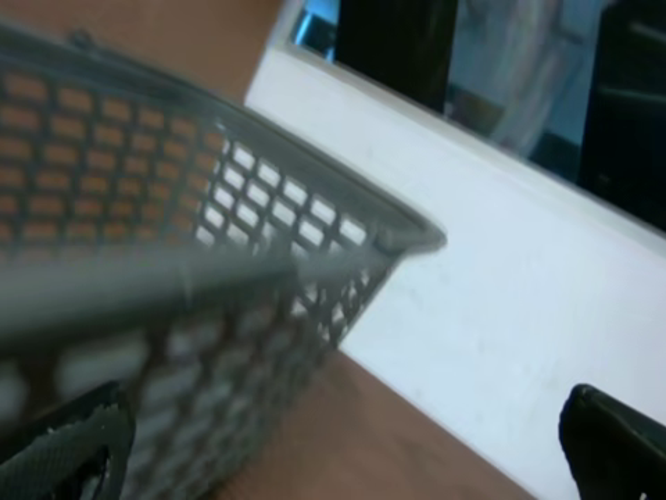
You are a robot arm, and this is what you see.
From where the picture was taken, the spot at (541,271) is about 58.8 centimeters away.
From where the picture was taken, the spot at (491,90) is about 63.6 centimeters away.
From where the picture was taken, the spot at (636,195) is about 57.2 centimeters away.
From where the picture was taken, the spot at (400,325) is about 67.4 centimeters away.
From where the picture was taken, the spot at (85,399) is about 8.6 centimeters away.
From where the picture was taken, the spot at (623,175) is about 57.7 centimeters away.
